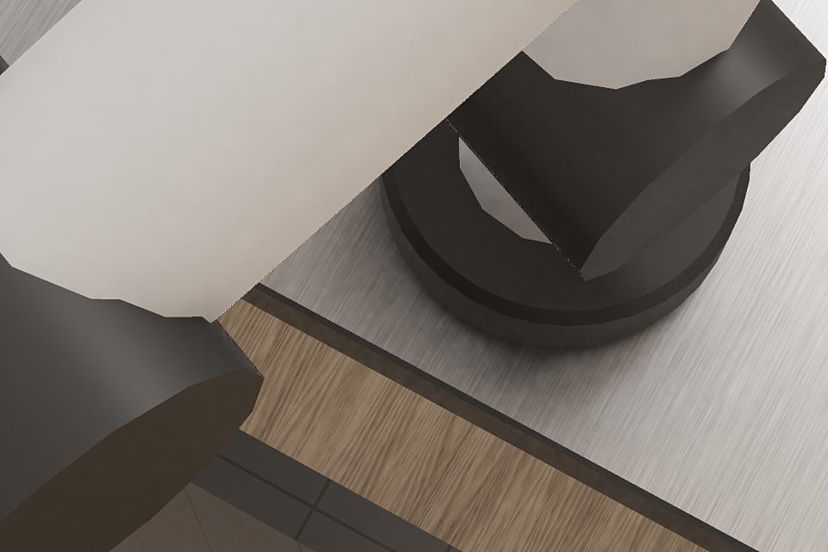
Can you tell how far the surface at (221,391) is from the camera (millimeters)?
About 485mm
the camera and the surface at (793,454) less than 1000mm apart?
Yes
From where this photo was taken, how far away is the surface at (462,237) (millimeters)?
About 726mm
